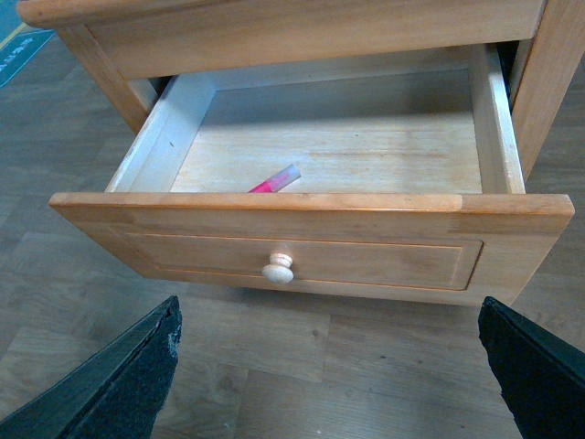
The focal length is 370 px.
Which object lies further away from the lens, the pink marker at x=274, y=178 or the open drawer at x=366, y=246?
The pink marker
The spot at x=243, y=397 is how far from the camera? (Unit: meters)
Approx. 0.575 m
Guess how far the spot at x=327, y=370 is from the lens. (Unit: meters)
Approx. 0.568 m
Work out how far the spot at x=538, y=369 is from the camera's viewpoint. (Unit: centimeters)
Approx. 7.7 cm
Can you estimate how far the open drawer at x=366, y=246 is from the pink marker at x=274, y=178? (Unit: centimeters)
Approx. 16.4 cm
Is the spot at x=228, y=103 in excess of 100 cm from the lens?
No
